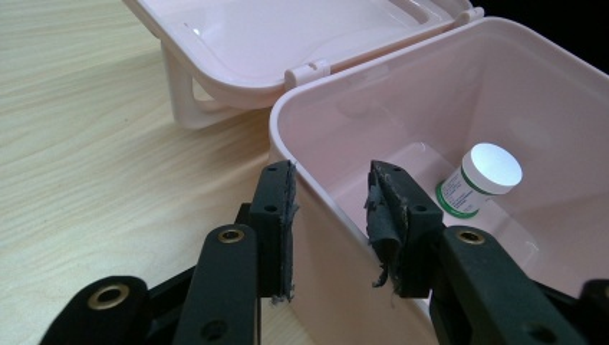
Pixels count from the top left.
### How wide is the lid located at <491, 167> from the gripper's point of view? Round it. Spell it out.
Four centimetres.

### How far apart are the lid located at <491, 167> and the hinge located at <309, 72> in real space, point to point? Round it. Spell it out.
Eighteen centimetres.

